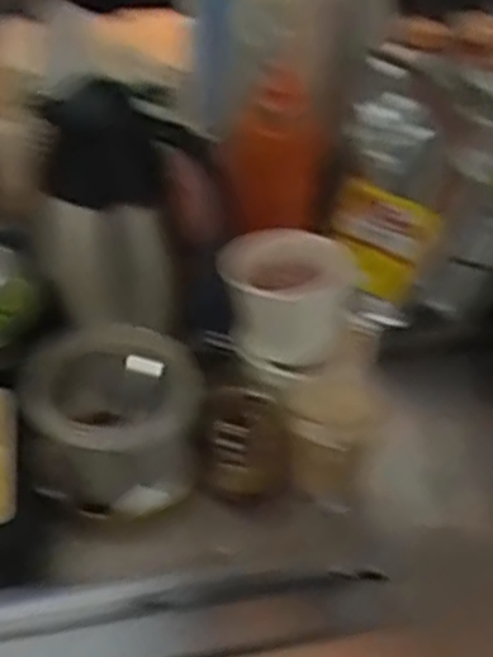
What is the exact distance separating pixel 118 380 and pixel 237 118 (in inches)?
9.35

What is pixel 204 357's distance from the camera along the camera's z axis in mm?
730

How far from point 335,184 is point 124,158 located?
202 millimetres

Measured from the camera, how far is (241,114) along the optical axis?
69.9cm

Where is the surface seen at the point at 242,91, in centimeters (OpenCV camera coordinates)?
(-0.3, -19.7, 71.5)

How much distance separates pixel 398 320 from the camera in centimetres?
82.1

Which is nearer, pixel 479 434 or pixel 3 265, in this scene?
pixel 3 265

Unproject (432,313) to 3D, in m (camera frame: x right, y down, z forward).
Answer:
(0.178, -0.014, 0.812)

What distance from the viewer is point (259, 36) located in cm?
70.7

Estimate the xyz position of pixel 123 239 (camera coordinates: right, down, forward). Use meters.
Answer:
(-0.101, -0.073, 0.697)

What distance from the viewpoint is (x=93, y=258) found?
705mm

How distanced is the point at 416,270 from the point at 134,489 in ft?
1.12

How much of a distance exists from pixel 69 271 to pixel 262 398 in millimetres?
198

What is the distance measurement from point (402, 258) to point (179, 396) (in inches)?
10.33

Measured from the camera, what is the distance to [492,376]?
2.611 feet

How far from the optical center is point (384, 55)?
724mm

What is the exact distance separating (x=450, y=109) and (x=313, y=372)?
0.25 metres

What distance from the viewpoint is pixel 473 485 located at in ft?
2.87

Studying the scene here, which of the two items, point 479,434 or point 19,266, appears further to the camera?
point 479,434

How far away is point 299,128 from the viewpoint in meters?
0.73
